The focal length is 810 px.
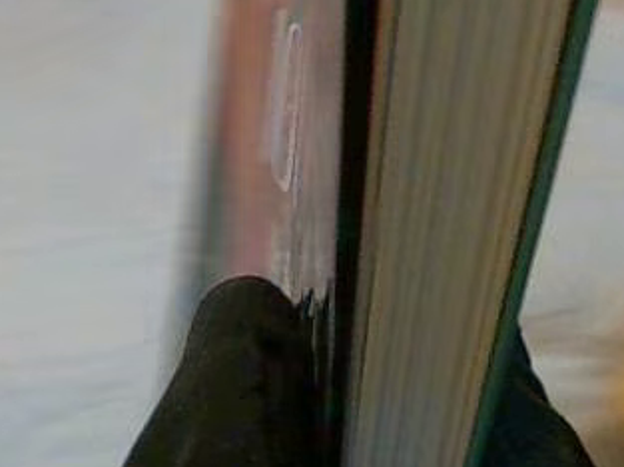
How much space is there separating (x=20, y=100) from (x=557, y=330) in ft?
1.077

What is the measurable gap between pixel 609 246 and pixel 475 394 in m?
0.341

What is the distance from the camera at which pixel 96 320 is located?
0.346 meters

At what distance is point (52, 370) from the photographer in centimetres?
32.9

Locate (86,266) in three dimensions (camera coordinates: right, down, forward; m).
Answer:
(-0.106, 0.015, 0.368)

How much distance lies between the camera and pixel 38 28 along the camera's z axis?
0.534 meters

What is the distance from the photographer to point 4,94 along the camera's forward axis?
475mm

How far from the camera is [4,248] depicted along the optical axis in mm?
376

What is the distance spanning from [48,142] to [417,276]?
415 millimetres

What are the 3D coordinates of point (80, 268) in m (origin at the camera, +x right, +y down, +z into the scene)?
(-0.108, 0.016, 0.367)

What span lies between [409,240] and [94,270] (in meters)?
0.328

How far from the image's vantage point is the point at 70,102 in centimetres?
46.8

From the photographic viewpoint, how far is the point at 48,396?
0.321 m

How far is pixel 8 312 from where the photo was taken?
0.348 m

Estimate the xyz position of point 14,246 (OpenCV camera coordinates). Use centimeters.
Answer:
(-14.3, 0.6, 37.7)

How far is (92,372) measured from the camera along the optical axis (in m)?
0.329
